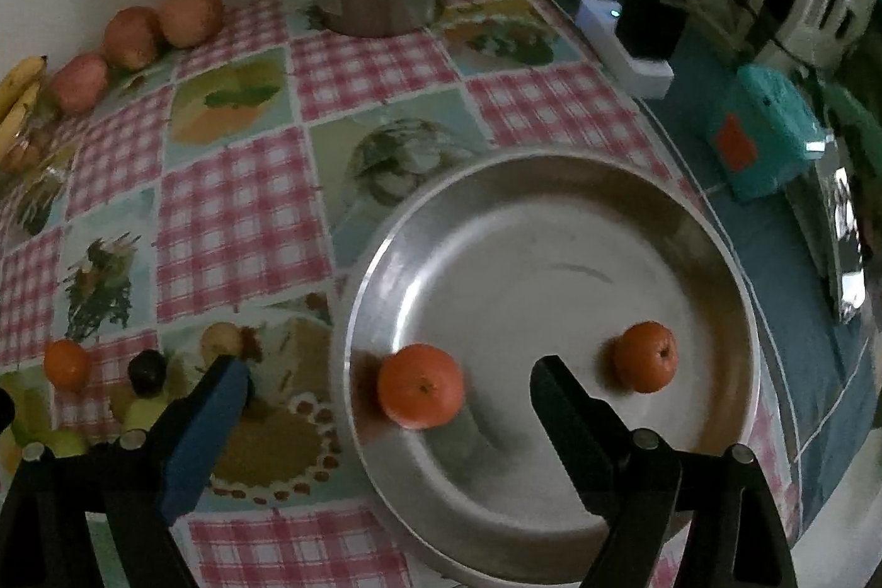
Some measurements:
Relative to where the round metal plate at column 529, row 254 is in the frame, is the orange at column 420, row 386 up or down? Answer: Down
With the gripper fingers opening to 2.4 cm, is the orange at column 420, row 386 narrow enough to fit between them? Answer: Nope
